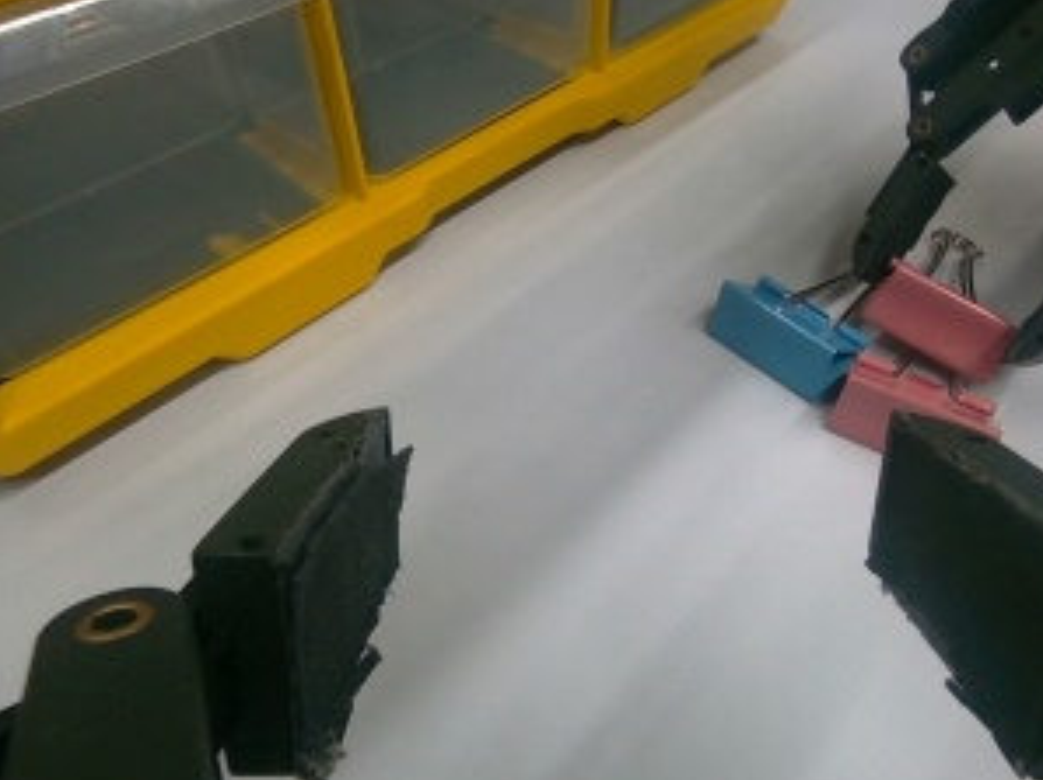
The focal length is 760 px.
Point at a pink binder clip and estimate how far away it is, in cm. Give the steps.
Location: (932, 316)
Endpoints: (895, 267), (1009, 335)
Size in pixels = sqrt((1009 - 895)**2 + (335 - 267)**2) = 133 px
Real size ~ 3.7 cm
Distance from the camera = focal length * real size / size in pixels = 760 * 3.7 / 133 = 21.1 cm
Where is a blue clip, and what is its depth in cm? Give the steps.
Location: (768, 323)
Endpoints: (761, 366), (804, 302)
Size in pixels = sqrt((804 - 761)**2 + (366 - 302)**2) = 77 px
Real size ~ 2.3 cm
Distance from the camera = focal length * real size / size in pixels = 760 * 2.3 / 77 = 22.7 cm
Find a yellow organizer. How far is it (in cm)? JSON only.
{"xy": [141, 169], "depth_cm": 19.3}
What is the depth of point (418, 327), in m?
0.25
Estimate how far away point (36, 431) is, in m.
0.19
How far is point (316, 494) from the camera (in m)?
0.08
